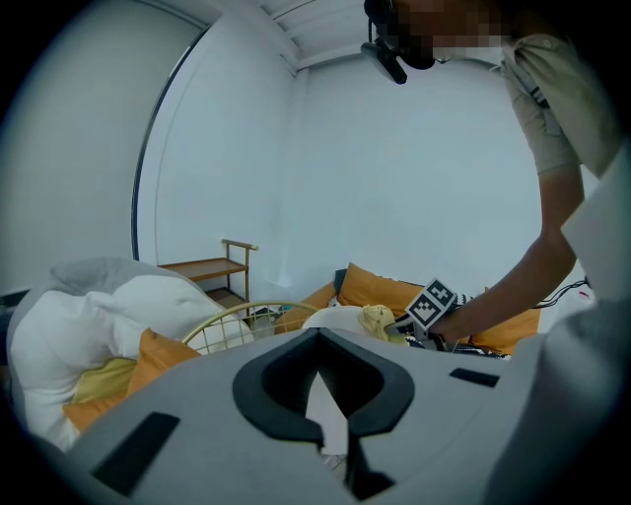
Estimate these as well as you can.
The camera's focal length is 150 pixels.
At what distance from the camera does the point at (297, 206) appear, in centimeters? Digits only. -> 124.3
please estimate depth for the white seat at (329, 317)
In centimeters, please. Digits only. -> 41.2
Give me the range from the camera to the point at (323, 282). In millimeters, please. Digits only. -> 1190
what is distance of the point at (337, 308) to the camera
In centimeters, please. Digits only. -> 43.0
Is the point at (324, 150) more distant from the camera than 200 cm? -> no
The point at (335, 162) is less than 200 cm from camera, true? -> yes
